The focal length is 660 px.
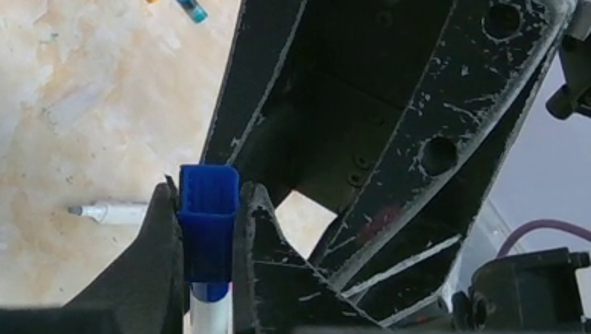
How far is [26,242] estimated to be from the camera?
0.313m

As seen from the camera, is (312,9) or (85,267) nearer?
(312,9)

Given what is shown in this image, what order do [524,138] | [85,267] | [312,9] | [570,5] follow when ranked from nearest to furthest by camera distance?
[570,5] < [312,9] < [85,267] < [524,138]

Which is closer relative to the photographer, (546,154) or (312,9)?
(312,9)

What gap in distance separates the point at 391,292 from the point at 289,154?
0.161ft

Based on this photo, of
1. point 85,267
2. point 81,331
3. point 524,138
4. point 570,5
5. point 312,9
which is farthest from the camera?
point 524,138

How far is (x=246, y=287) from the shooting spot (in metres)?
0.089

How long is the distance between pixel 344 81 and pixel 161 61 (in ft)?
0.913

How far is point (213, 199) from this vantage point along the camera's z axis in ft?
0.421

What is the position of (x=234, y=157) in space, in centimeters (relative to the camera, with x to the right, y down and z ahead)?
(-1.7, -0.3, 17.4)

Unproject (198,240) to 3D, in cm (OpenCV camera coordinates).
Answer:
(-1.6, 1.2, 10.7)

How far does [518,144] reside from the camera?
0.730 meters

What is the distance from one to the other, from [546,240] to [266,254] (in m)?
0.738

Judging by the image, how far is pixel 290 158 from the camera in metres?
0.203

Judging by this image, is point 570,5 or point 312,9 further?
point 312,9

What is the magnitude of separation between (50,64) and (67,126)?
39mm

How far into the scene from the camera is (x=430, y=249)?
18.6cm

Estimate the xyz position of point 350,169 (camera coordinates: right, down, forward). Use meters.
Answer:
(0.016, 0.000, 0.205)

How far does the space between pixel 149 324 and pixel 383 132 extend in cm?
12.7

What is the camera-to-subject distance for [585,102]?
250 millimetres

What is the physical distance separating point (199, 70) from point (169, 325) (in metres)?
0.407

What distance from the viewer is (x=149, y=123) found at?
41.0 centimetres

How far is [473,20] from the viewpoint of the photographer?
147 mm
